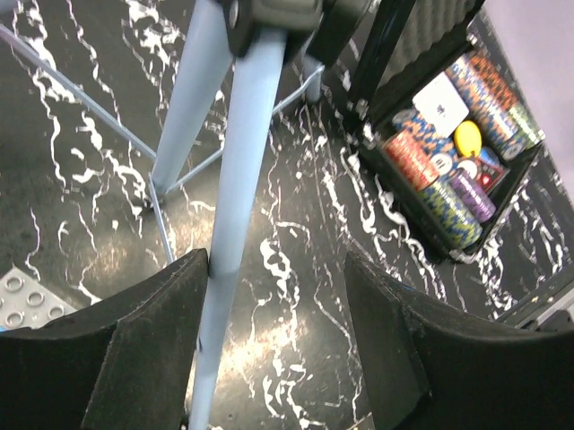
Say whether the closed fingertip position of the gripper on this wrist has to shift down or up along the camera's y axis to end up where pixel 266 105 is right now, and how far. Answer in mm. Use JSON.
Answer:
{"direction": "up", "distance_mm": 52}

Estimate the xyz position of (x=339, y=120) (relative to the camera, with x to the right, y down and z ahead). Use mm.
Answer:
(71, -118, 424)

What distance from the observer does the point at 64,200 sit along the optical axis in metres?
0.283

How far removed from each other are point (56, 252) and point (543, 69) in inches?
30.11

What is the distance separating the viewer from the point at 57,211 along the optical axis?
0.916 feet

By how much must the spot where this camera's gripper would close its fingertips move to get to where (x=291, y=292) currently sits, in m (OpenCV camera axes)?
(0.013, 0.056, 0.198)

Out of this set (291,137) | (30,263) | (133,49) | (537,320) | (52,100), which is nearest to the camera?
(30,263)

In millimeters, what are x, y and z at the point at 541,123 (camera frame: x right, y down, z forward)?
(465, -169, 619)

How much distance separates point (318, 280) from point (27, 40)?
343 millimetres

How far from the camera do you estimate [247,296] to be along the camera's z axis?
0.328 meters

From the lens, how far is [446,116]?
46.7 centimetres

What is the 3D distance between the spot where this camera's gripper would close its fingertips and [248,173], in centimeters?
4.5

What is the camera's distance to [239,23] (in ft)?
0.298

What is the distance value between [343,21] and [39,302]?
0.242m

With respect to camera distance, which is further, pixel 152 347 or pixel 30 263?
pixel 30 263

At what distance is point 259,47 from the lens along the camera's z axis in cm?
9.3

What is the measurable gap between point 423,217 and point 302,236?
15.4 centimetres

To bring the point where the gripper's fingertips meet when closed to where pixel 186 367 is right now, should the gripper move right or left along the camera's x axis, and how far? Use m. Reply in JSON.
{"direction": "left", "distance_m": 0.029}

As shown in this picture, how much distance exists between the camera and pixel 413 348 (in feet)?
0.247

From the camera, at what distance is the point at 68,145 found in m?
0.293

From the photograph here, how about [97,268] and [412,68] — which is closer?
[97,268]

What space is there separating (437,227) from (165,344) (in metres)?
0.379

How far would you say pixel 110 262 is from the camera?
287mm

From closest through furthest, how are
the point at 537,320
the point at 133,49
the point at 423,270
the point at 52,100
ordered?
the point at 52,100
the point at 133,49
the point at 423,270
the point at 537,320

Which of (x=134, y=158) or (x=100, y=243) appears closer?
(x=100, y=243)

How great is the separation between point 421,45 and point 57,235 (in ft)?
1.477

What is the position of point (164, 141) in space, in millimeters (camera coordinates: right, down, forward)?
(-69, -45, 209)
